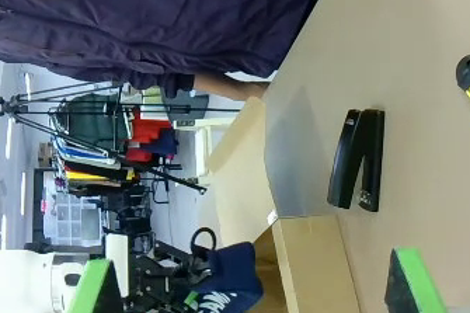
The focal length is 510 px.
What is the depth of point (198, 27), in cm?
78.2
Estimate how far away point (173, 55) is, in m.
0.830
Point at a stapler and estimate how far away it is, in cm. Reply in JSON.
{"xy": [357, 160], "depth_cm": 55.8}
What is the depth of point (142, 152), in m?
4.672
